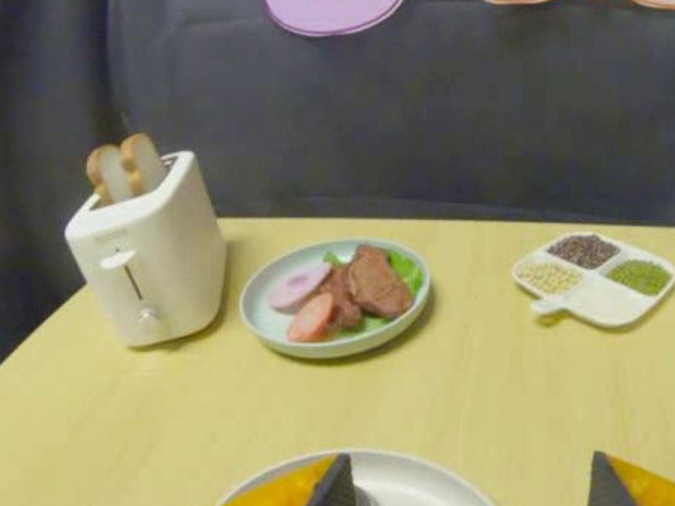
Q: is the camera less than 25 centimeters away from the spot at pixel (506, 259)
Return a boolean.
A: false
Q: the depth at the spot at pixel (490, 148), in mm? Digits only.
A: 710
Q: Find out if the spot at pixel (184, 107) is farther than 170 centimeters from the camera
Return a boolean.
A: false
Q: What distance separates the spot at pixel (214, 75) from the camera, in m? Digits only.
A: 0.805
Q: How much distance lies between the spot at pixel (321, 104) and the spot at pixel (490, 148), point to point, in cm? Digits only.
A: 28.5
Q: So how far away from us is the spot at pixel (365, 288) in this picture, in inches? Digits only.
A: 20.2
